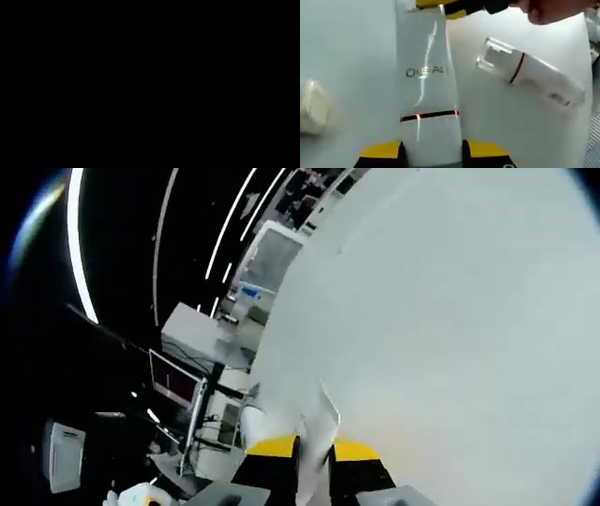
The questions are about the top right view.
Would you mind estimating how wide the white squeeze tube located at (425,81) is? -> around 1.6 in
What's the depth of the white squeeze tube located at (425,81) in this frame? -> around 4.8 in
